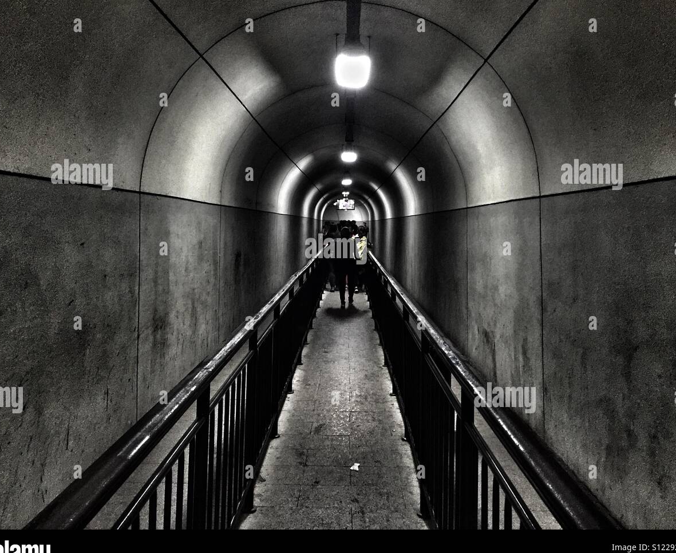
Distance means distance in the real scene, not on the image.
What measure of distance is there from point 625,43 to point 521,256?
7.97 ft

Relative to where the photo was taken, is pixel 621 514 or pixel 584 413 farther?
pixel 584 413

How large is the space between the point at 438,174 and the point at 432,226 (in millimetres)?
1430

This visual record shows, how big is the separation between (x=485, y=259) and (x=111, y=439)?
4667mm

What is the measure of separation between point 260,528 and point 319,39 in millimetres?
4660

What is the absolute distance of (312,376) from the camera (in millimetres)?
6442

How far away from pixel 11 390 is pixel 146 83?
260 centimetres

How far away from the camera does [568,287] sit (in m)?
3.63

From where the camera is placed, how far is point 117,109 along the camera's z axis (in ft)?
11.7

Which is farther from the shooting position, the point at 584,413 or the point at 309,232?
the point at 309,232

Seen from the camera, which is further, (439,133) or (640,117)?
(439,133)

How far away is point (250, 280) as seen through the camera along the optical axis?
340 inches

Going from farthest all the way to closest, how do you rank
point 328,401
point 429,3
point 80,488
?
point 328,401 → point 429,3 → point 80,488

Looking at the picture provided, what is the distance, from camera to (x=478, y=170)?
6.09 meters

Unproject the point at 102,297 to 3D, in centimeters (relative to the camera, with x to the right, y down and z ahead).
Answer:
(-190, 17, 364)

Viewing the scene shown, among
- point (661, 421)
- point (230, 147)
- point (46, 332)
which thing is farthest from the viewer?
point (230, 147)

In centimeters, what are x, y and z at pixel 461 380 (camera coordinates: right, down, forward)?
(57, 48, 211)

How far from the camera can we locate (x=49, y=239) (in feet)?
9.61

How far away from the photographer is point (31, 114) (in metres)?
2.63

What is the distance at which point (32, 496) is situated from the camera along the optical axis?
2.84m

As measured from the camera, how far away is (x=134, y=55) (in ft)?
11.3

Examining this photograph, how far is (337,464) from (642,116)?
3.37 m

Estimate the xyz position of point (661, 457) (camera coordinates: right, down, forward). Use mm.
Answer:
(1753, 979, 2462)
